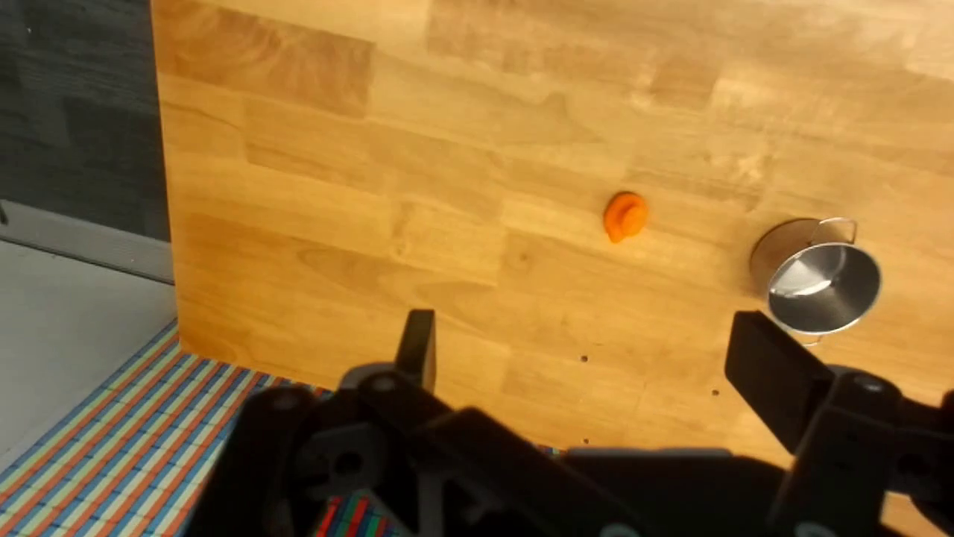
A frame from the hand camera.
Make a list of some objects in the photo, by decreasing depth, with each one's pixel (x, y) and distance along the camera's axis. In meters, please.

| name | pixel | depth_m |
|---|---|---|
| small metal pot | [812, 277] | 0.558 |
| small orange object | [625, 215] | 0.543 |

